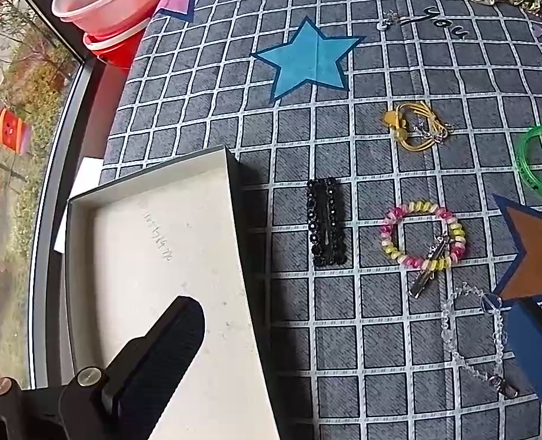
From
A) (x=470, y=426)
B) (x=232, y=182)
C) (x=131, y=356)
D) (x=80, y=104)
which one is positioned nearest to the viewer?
(x=131, y=356)

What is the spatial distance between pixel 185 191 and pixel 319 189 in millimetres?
143

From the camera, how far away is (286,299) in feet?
1.039

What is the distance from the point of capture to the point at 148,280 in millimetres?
357

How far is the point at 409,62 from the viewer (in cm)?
35.5

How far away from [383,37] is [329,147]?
16.4 centimetres

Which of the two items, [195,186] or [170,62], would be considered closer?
[195,186]

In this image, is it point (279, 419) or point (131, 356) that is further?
point (279, 419)

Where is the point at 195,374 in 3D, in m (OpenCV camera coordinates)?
(-0.076, 0.143, 0.315)

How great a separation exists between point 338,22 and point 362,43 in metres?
0.050

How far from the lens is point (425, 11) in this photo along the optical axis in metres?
0.370

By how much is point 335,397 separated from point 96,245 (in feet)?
0.994

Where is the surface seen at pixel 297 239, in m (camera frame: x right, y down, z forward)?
(0.024, 0.018, 0.330)

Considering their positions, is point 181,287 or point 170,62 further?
point 170,62

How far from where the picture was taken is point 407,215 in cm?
30.6

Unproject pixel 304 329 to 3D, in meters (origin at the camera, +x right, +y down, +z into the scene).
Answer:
(0.026, 0.095, 0.304)

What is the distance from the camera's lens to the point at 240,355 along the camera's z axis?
0.309 meters

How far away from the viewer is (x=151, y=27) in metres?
0.501

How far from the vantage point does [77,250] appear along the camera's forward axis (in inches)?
14.94

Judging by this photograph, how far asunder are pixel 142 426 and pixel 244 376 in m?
0.238

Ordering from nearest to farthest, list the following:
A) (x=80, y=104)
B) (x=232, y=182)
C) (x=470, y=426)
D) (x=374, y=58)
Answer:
1. (x=470, y=426)
2. (x=232, y=182)
3. (x=374, y=58)
4. (x=80, y=104)

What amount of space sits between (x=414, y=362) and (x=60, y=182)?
1.103 metres

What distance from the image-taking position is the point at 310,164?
0.350 metres
